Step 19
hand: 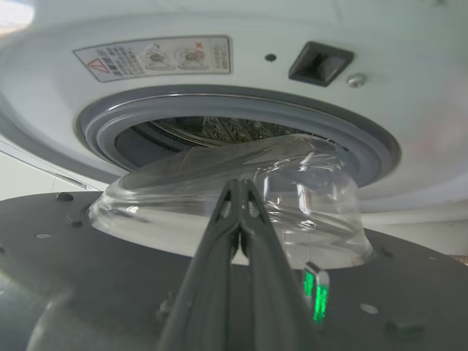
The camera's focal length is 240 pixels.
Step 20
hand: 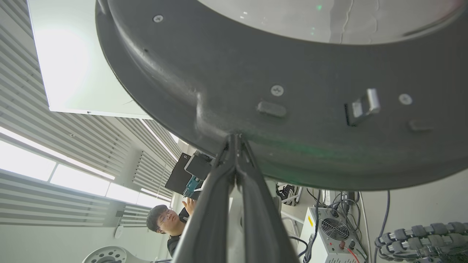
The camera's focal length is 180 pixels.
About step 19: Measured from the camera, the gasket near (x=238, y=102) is 14.5 cm away.
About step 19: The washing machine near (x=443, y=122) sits 13.7 cm from the camera.
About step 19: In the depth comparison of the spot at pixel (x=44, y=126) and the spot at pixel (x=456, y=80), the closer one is the spot at pixel (x=456, y=80).
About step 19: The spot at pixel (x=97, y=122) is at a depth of 18.1 cm.
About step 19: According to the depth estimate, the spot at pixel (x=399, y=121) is 14.5 cm from the camera.
